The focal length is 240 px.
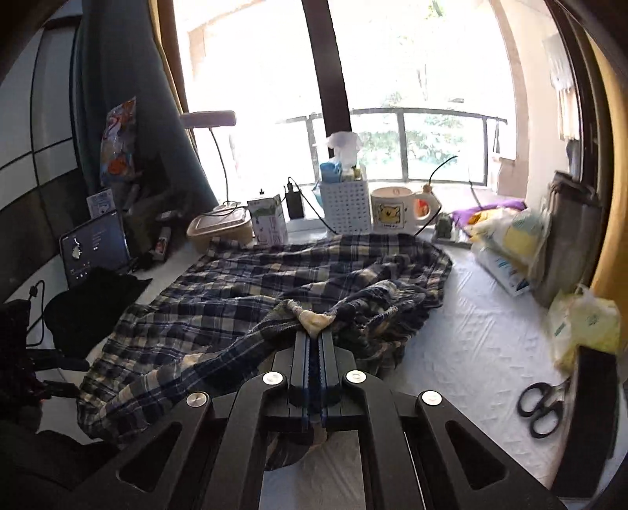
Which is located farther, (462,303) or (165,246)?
(165,246)

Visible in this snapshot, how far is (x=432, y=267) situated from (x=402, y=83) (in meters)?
1.931

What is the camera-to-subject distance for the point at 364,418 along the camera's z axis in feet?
0.199

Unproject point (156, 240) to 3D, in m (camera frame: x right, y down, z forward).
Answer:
(-0.430, -0.080, 0.578)

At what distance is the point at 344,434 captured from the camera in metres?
0.164

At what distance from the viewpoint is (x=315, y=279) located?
1.100 feet

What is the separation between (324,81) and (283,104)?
1607 millimetres

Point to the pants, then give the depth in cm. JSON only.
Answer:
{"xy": [243, 306], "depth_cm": 27.9}

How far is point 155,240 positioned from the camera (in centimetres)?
58.1

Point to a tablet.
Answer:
[94,247]

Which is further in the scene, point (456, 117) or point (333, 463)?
point (456, 117)

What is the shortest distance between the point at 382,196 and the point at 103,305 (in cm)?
61.4

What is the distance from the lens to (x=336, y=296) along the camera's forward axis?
0.276 metres

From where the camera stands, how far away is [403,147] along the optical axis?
1.718 metres

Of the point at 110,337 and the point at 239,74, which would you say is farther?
the point at 239,74

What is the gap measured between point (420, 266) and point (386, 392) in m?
0.292

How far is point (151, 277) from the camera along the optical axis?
46.9 centimetres

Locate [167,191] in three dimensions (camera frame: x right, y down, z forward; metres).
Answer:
(-0.432, -0.232, 0.613)

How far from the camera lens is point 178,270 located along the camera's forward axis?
1.581 ft
